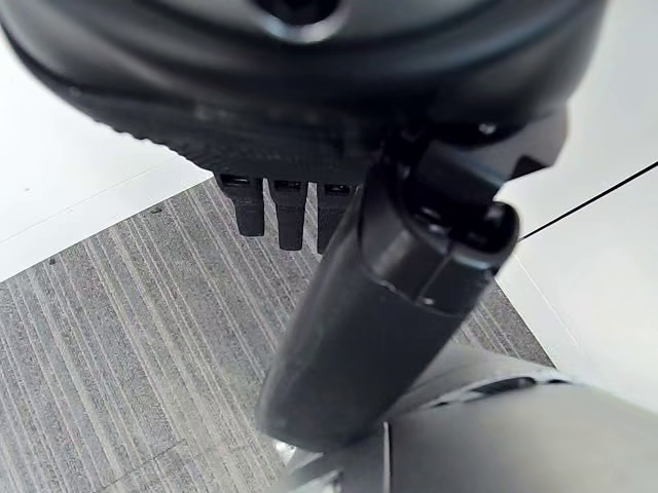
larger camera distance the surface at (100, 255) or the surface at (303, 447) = The surface at (100, 255).
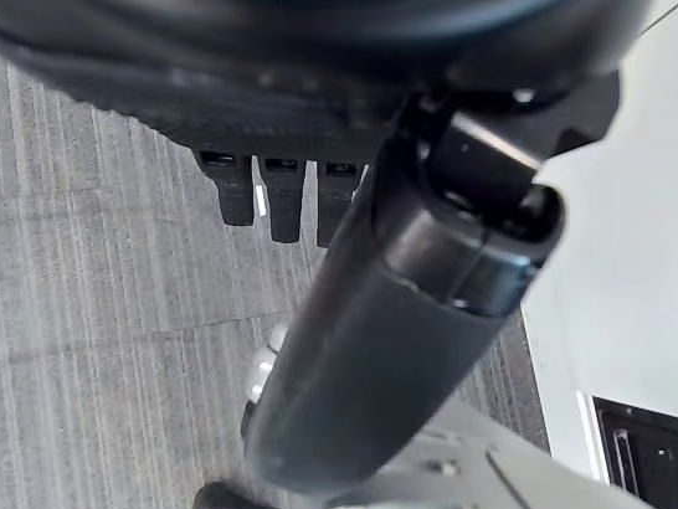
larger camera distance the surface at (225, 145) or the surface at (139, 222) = The surface at (139, 222).
